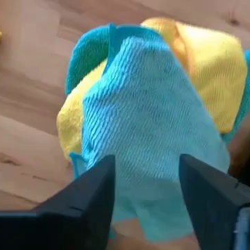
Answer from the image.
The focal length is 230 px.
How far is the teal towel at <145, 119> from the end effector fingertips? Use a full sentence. Measured from the fingertips, the teal towel at <145, 119> is 49 millimetres away.
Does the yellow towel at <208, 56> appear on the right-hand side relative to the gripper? yep
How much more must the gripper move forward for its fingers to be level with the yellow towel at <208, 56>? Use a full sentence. The approach depth from the fingertips to the yellow towel at <208, 56> is about 97 millimetres.
